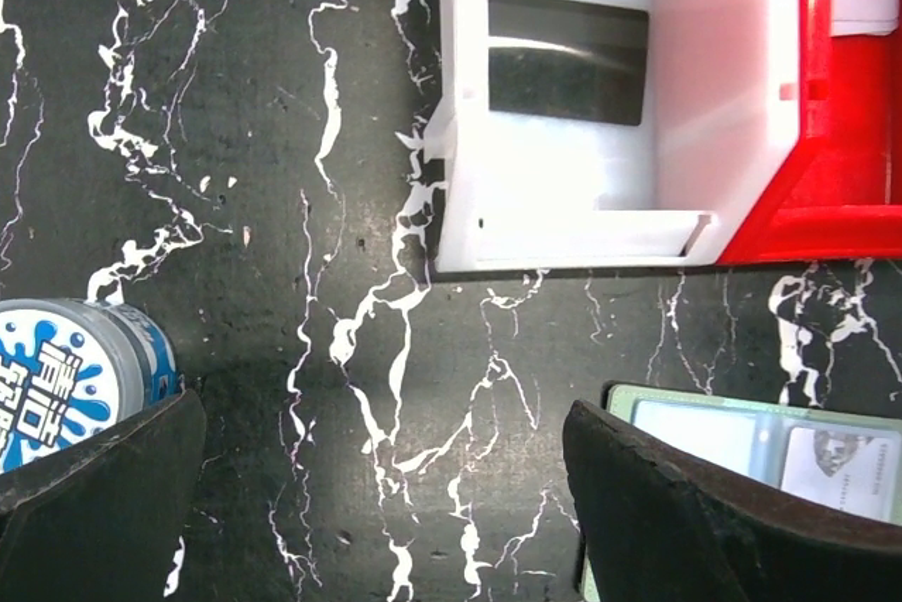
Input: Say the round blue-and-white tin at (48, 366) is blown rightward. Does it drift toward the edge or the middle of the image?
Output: the middle
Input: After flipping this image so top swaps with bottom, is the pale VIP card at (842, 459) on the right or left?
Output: right
